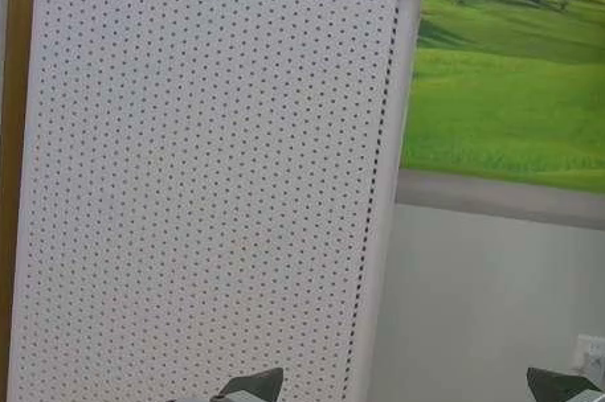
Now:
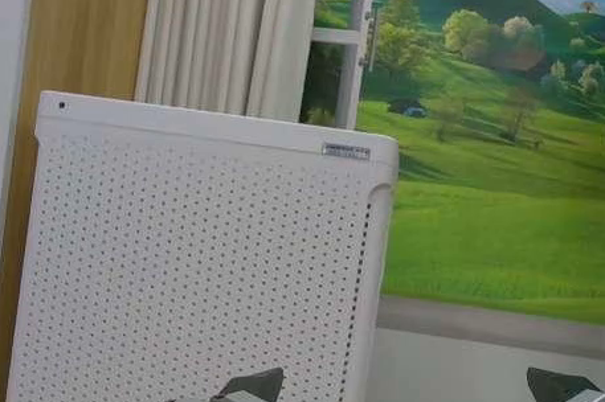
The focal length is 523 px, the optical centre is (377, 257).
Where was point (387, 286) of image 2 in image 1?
[406, 159]
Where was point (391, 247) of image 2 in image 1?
[409, 118]
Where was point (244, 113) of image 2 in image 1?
out of view
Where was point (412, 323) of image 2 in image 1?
[431, 198]
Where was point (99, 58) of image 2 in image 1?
out of view
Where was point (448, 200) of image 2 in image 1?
[468, 67]
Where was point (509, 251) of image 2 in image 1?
[532, 121]
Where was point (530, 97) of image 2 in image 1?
out of view
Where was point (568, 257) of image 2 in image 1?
[594, 126]
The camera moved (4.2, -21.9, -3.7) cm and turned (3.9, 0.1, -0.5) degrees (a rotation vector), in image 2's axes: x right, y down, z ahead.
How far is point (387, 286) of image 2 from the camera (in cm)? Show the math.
In image 1: (406, 159)
Lens distortion: small
Without the rotation = (406, 159) rotated by (-3.9, -0.1, 0.5) degrees = (405, 196)
Disparity in y = 196 − 286 = -90 px
Pixels from centre = 196 − 257 = -61 px
Depth = (focal length × move down − pixels from centre × move ahead) ÷ disparity = (523 × (-21.9) − (-61) × (-3.7)) ÷ (-90) = (-11453.7 − 225.7) ÷ (-90) = -11679.4 ÷ (-90) = 129.8 cm
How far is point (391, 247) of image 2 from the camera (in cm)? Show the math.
In image 1: (409, 118)
Lens distortion: small
Without the rotation = (409, 118) rotated by (-3.9, -0.1, 0.5) degrees = (409, 156)
Disparity in y = 156 − 247 = -91 px
Pixels from centre = 156 − 257 = -101 px
Depth = (focal length × move down − pixels from centre × move ahead) ÷ disparity = (523 × (-21.9) − (-101) × (-3.7)) ÷ (-91) = (-11453.7 − 373.7) ÷ (-91) = -11827.4 ÷ (-91) = 130.0 cm
